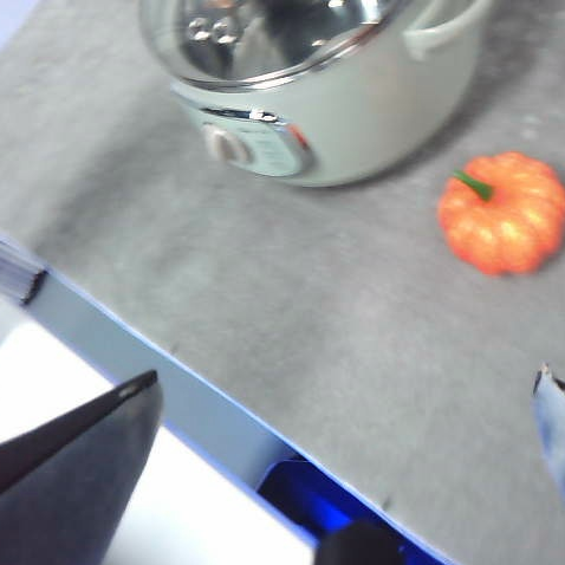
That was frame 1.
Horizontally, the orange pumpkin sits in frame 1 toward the right.
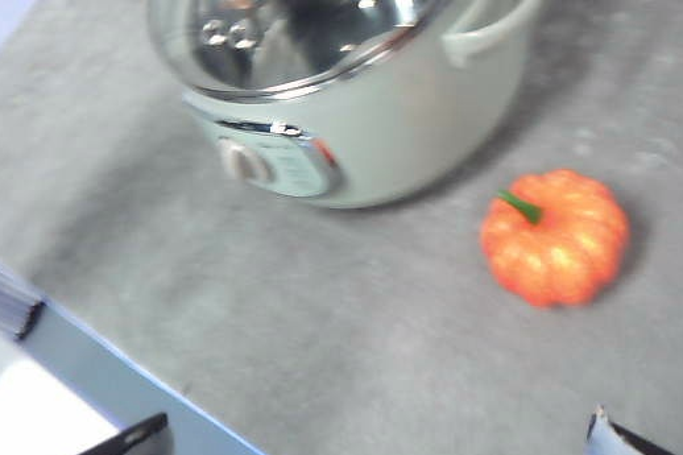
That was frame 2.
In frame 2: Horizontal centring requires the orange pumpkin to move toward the left.
